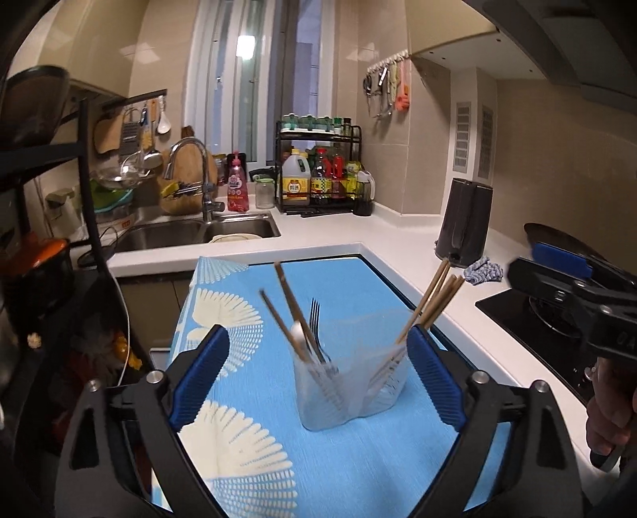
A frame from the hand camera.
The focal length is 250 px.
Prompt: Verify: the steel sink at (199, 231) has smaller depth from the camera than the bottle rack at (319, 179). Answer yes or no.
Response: yes

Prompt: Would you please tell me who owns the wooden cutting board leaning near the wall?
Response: I can't tell from the photo.

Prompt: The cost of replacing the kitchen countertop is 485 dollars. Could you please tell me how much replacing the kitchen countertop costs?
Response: 485 dollars

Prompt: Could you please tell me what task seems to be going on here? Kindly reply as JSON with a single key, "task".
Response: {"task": "handling a container of utensils in a kitchen with a gripper"}

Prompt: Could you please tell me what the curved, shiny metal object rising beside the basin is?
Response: A faucet

